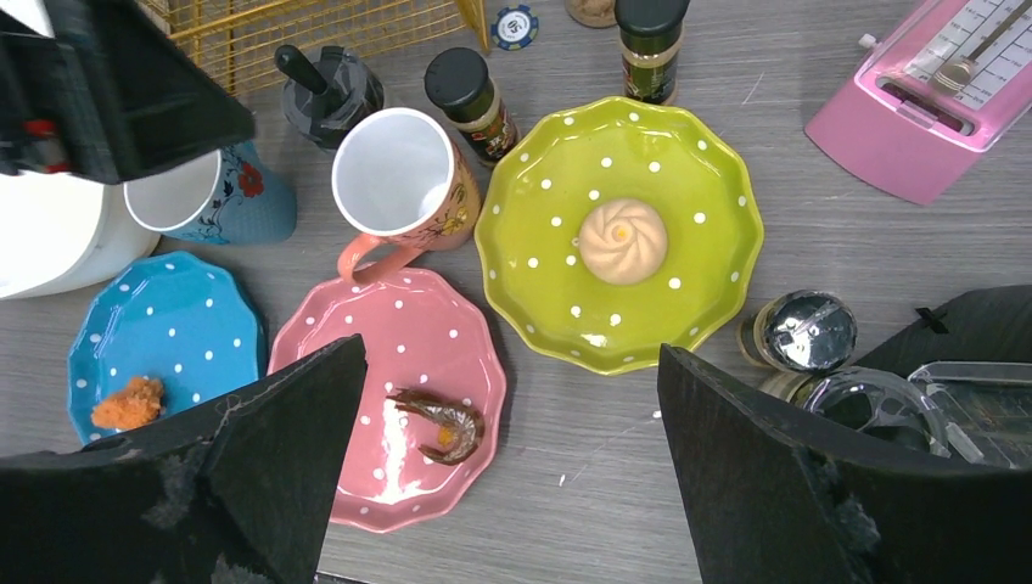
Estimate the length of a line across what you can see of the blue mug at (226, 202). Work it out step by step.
Physical size: about 10.1 cm
Opposite edges: (148, 229), (283, 184)
Size in pixels = sqrt((283 - 148)^2 + (229 - 184)^2) = 142 px
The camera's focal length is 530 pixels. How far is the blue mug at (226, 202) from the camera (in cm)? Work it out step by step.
Depth = focal length * physical size / size in pixels = 530 * 10.1 / 142 = 37.7 cm
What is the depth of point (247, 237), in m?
0.407
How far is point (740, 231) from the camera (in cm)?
35.5
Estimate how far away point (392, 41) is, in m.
0.459
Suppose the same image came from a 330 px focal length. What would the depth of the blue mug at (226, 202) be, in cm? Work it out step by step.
Depth = focal length * physical size / size in pixels = 330 * 10.1 / 142 = 23.5 cm
